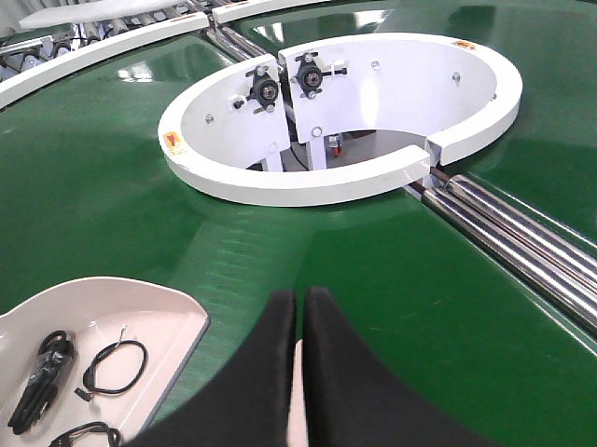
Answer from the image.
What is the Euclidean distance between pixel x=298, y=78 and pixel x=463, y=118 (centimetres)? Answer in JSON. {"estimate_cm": 37.5}
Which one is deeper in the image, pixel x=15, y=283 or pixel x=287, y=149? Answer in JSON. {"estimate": "pixel x=287, y=149"}
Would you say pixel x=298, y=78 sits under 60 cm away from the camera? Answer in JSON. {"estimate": false}
